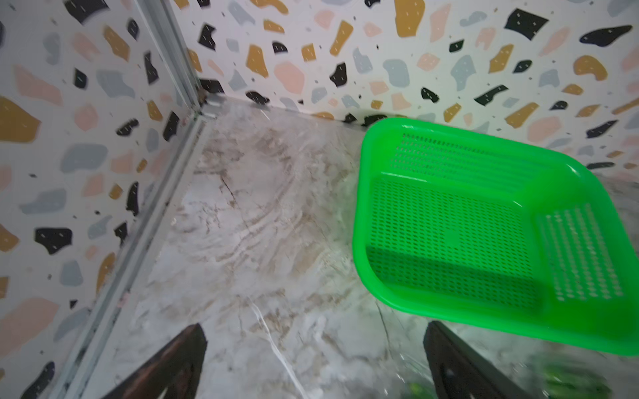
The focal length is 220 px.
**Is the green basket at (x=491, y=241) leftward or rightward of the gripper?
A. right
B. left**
A

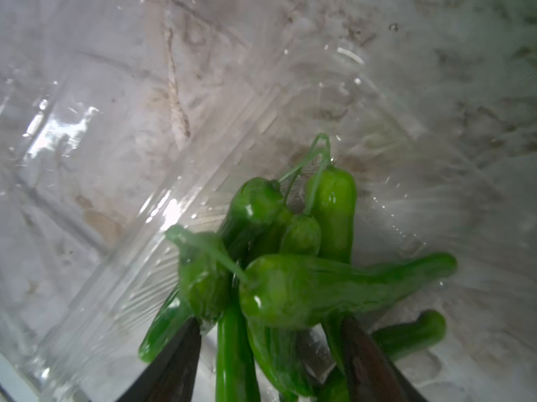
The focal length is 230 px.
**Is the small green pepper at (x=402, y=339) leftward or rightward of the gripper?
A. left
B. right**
B

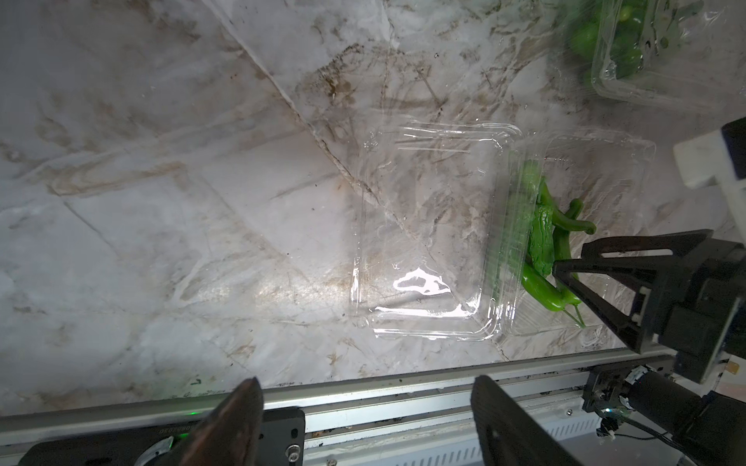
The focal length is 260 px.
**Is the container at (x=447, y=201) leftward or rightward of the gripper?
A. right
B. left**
A

